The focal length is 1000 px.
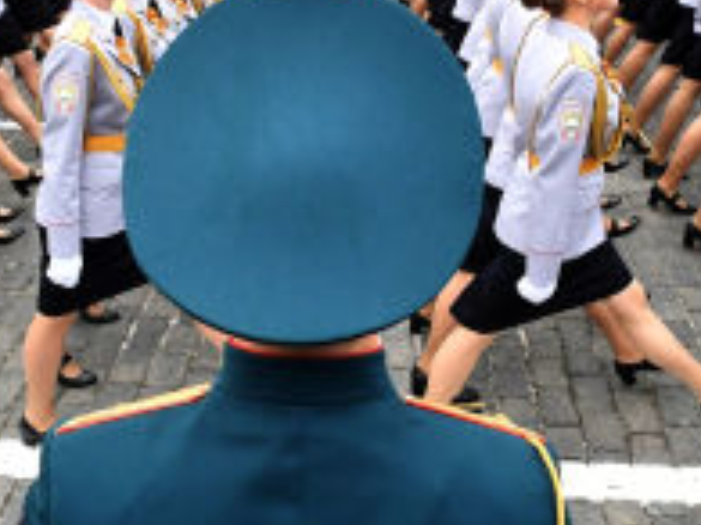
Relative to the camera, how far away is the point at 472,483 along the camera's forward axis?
127 centimetres

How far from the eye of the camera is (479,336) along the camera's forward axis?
4.29 meters

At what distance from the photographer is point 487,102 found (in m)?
5.29

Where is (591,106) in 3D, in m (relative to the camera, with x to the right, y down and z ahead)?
(0.91, -0.60, 3.81)

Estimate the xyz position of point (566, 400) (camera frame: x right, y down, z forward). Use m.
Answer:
(1.04, 0.66, 4.95)

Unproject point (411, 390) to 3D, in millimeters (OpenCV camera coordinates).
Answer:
(286, 604, 4893)

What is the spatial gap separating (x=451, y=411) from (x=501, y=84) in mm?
3850

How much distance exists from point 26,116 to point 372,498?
733 cm

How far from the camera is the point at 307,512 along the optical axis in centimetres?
116

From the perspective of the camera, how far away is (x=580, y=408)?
16.1 feet

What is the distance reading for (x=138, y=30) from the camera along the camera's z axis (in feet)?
14.2

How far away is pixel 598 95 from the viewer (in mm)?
3849

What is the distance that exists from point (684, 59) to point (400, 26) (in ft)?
23.2

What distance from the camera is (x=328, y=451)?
1158 mm

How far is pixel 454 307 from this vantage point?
4.31 metres
